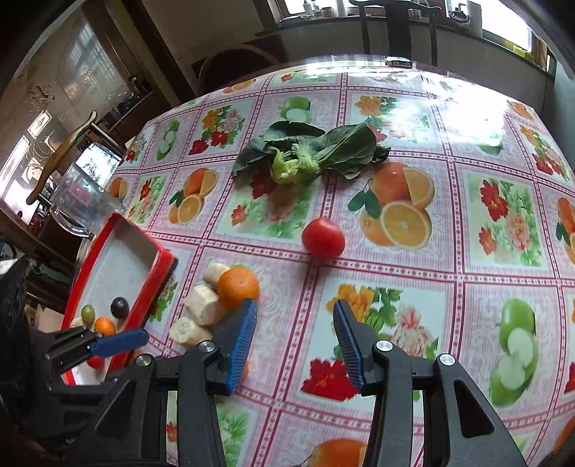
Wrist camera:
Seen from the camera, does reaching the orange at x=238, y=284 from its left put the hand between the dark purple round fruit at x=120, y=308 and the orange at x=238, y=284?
Yes.
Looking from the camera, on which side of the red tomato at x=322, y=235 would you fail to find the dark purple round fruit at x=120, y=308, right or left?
Right.
